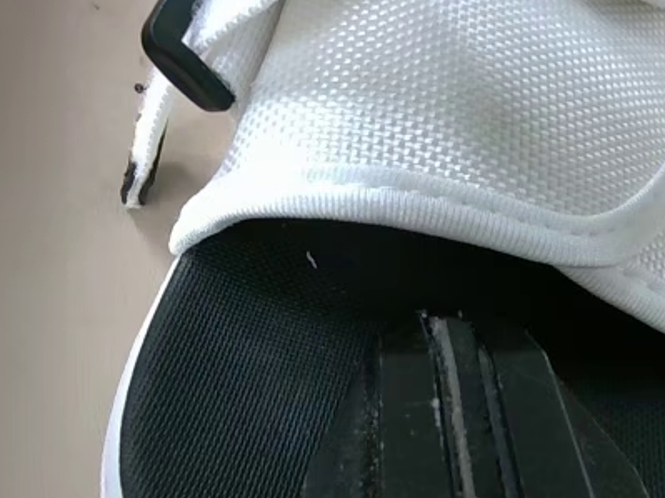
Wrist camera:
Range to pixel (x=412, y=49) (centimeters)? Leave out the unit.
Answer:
9.2
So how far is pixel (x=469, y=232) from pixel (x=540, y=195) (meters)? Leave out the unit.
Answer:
0.012
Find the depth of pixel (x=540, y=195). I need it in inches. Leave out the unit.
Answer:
3.5
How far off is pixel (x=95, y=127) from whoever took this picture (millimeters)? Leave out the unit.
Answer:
155
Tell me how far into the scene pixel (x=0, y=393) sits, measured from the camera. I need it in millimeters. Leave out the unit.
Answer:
113
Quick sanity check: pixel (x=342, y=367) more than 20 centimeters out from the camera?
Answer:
No
